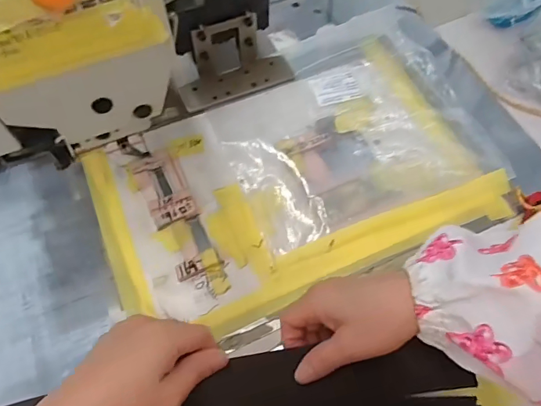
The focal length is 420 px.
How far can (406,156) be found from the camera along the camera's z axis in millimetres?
423

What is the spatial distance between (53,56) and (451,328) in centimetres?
27.0

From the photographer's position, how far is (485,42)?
0.518 m

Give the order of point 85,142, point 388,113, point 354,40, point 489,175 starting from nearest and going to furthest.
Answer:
point 85,142, point 489,175, point 388,113, point 354,40

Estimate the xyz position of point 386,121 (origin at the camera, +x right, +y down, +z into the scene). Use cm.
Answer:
(12.1, -8.5, 44.4)

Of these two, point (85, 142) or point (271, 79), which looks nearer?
point (85, 142)

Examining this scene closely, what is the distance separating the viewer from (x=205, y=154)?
0.425 m

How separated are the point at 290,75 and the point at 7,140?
0.966 feet

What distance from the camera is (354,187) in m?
0.401

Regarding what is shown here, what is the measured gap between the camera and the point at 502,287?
0.221 metres

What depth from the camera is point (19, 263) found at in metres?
0.373

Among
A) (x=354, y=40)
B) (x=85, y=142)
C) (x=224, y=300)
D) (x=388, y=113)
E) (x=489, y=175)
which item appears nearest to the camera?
(x=85, y=142)

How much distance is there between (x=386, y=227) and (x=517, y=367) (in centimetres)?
17.5

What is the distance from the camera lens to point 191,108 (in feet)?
1.486

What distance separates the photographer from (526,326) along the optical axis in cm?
21.9

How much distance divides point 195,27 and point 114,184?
0.171 meters

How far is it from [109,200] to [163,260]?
84 millimetres

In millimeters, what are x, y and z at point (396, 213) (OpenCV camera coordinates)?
(117, 10, 388)

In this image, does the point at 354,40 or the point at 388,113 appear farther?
the point at 354,40

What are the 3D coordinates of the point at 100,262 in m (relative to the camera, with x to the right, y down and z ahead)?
(-0.150, 0.053, 0.373)

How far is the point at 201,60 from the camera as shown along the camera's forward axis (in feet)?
1.482

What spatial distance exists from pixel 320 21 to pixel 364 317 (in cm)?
38.7

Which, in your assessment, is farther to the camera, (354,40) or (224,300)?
(354,40)
